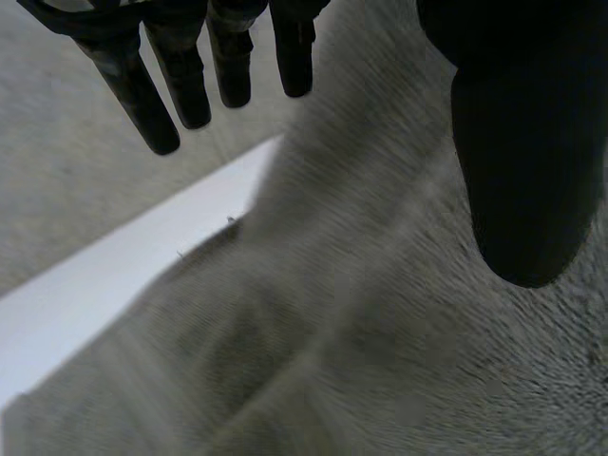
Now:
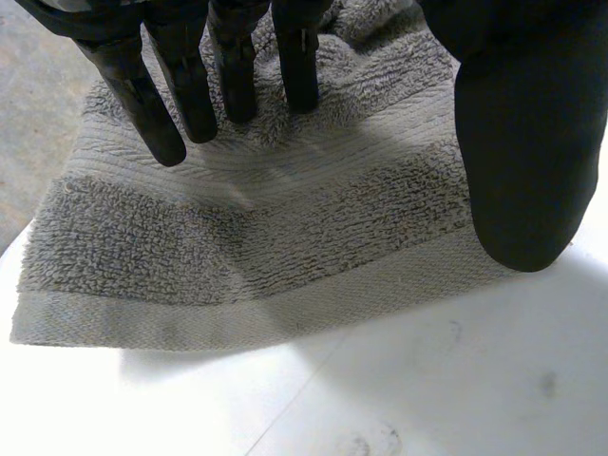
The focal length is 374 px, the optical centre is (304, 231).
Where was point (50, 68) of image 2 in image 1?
[7, 201]
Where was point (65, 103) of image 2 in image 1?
[9, 234]
